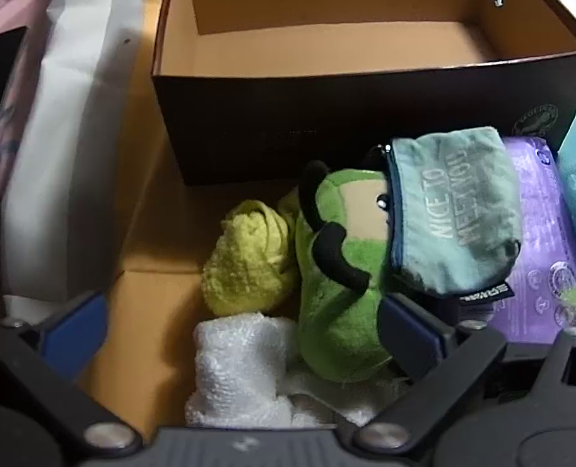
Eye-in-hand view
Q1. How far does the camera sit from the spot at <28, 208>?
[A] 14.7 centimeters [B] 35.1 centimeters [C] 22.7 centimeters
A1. B

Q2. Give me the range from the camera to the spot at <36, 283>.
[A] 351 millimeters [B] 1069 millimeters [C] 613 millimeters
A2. A

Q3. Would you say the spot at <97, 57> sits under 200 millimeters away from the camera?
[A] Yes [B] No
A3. B

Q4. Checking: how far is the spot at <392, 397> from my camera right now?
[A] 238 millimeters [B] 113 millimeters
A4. A

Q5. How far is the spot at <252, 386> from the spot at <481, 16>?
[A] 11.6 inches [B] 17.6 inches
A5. B

